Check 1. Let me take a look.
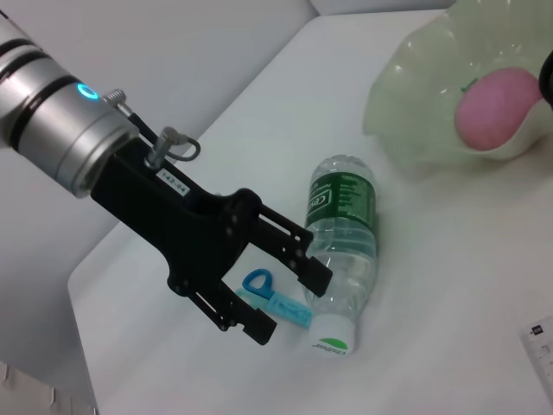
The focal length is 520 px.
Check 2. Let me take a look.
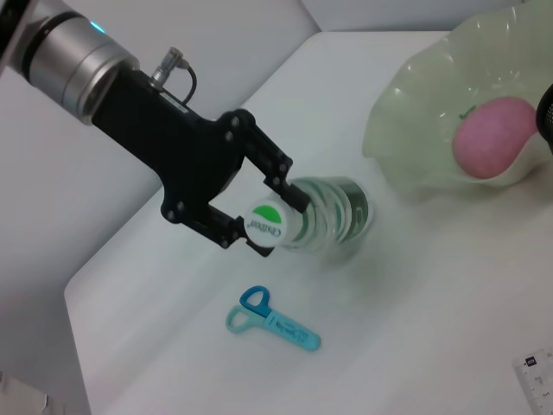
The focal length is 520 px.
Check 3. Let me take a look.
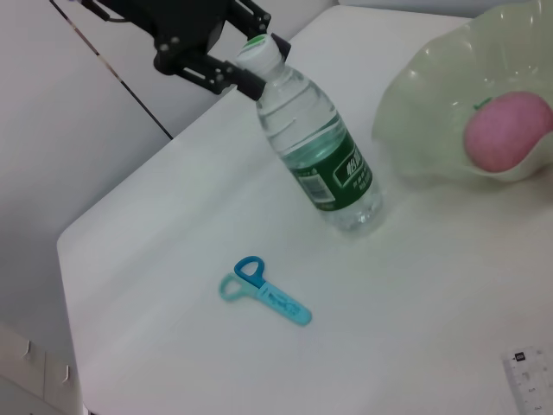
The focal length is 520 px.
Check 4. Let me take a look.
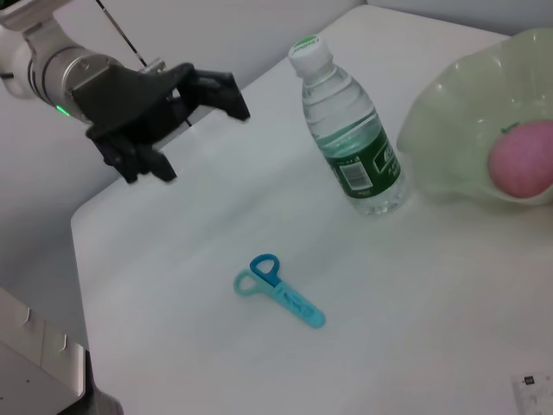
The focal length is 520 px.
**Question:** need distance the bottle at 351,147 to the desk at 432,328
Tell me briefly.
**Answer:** Around 163 mm.

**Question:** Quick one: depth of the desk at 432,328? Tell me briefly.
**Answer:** Depth: 393 mm.

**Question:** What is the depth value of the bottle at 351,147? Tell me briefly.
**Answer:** About 451 mm.

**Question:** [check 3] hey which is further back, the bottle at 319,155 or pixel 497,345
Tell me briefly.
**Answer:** The bottle at 319,155 is the more distant one.

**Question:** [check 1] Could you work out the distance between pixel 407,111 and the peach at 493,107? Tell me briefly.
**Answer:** It comes to 111 mm.

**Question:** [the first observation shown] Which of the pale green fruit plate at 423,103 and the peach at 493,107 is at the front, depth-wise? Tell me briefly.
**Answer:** The peach is in front.

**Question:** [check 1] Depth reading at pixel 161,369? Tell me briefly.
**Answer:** About 520 mm.

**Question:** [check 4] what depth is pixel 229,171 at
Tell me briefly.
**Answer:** Pixel 229,171 sits about 698 mm away.

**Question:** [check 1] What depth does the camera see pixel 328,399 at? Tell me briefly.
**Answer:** The depth is 374 mm.

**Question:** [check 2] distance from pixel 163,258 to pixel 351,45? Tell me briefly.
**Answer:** Roughly 410 mm in a straight line.

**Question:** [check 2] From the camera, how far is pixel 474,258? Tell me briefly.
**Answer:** 390 mm, roughly.

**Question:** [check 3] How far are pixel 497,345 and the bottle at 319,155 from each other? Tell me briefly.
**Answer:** 181 mm or so.

